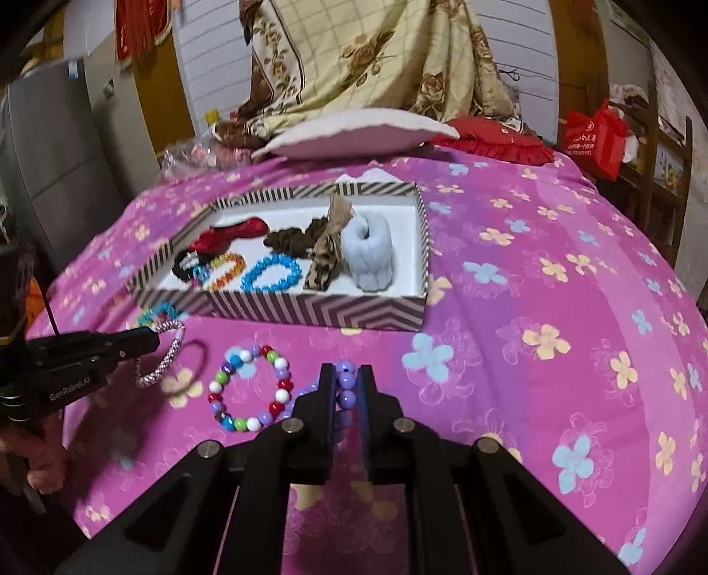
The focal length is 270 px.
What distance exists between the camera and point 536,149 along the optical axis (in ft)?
1.539

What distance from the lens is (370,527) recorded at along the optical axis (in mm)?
107

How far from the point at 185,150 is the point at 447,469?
3.943 feet

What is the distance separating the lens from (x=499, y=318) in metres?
0.197

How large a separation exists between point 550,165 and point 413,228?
0.538 meters

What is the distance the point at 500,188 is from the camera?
0.387 meters

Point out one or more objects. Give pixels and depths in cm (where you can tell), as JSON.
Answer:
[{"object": "striped box", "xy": [310, 310], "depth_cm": 20.3}, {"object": "purple bead bracelet", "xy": [346, 398]}, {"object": "rope bracelet", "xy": [171, 354]}, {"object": "multicoloured bead bracelet", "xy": [216, 387]}]

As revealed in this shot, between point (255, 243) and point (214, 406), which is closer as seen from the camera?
point (214, 406)

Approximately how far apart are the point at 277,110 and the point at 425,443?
1114mm

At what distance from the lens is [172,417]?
0.167 metres

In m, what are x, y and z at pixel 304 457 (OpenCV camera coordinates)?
(-0.010, 0.043, 0.067)

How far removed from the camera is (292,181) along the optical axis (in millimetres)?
516

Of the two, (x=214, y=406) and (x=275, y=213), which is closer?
(x=214, y=406)

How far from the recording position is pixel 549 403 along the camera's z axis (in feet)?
0.445

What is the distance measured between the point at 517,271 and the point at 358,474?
0.238m

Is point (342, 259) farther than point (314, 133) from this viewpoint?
No

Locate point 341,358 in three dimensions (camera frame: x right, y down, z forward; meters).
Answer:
(0.000, 0.040, 0.194)

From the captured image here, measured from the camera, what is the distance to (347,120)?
472mm
